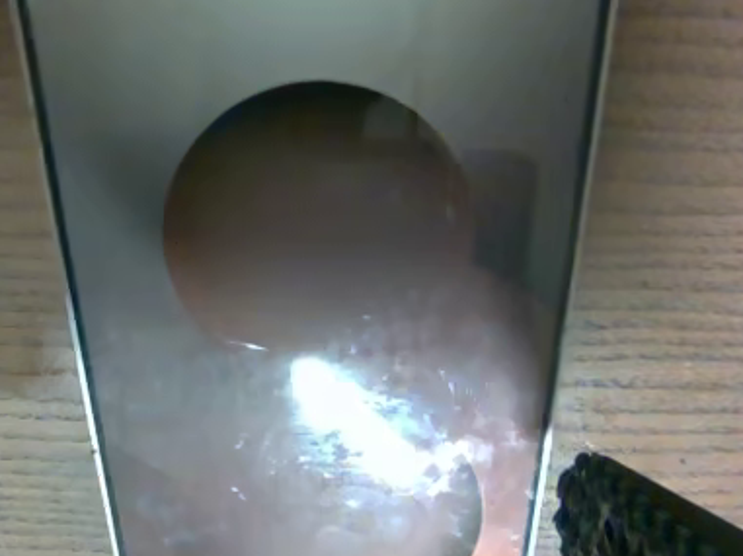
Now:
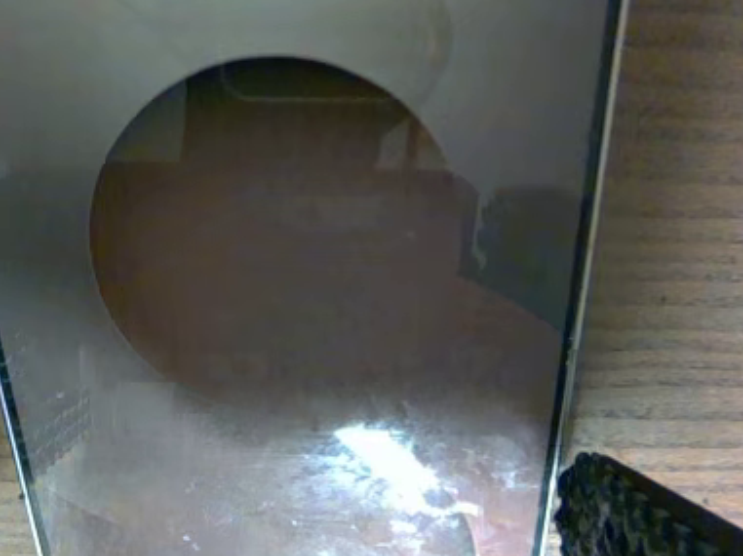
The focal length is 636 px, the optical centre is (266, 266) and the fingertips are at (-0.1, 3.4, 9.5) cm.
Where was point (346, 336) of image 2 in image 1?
[371, 316]
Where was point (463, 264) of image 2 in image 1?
[471, 254]
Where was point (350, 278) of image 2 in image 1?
[375, 266]
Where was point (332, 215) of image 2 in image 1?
[361, 213]
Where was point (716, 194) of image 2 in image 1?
[688, 194]
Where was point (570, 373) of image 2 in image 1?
[563, 350]
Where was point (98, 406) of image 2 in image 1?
[162, 373]
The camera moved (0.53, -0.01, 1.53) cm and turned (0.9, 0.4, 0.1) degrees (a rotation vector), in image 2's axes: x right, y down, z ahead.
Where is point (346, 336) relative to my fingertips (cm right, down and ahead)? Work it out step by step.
In image 1: (371, 316)
Lens distortion: small
Corrected for the turn = (371, 316) rotated by (-0.9, -0.4, -0.1) degrees = (367, 326)
Parallax in x = 367 − 346 = 21 px
Pixels from centre = 367 − 266 = 101 px
Depth = (focal length × move right − pixels from centre × move ahead) / parallax = (636 × 0.53 − 101 × 1.53) / 21 = (337.08 − 154.53) / 21 = 182.55 / 21 = 8.7 cm
Right of the camera = (x − centre x) × depth / focal length = (346 − 266) × 8.7 / 636 = 1.1 cm
Down from the camera = (y − centre y) × depth / focal length = (336 − 266) × 8.7 / 636 = 1.0 cm
Offset = (right, down, depth) − fingertips = (1.1, 1.0, 8.7) − (-0.1, 3.4, 9.5) = (1.2, -2.4, -0.8) cm
Between the fingers? no
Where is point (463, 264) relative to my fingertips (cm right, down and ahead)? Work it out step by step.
In image 1: (471, 254)
Lens distortion: small
Corrected for the turn = (471, 254) rotated by (-0.9, -0.4, -0.1) degrees = (466, 264)
Parallax in x = 466 − 463 = 3 px, too small to triangulate
Depth ≈ 8.4 cm
Right of the camera = (x − centre x) × depth / focal length = (463 − 266) × 8.4 / 636 = 2.6 cm
Down from the camera = (y − centre y) × depth / focal length = (264 − 266) × 8.4 / 636 = 0.0 cm
Offset = (right, down, depth) − fingertips = (2.6, 0.0, 8.4) − (-0.1, 3.4, 9.5) = (2.7, -3.4, -1.1) cm
Between the fingers? no
